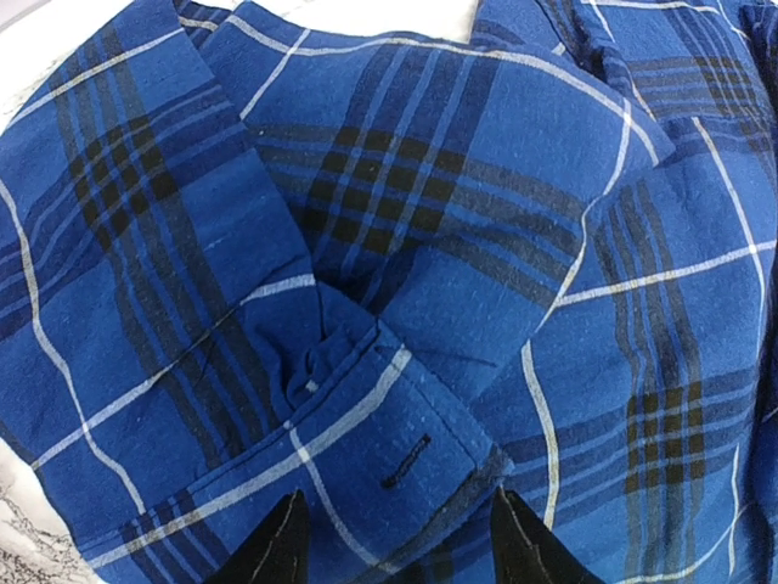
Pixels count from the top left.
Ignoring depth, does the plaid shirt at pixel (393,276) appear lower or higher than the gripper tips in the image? Higher
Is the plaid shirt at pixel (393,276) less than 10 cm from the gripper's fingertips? Yes
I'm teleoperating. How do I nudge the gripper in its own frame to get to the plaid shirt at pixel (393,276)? Left by 0.2 cm, up by 4.8 cm and forward by 3.9 cm
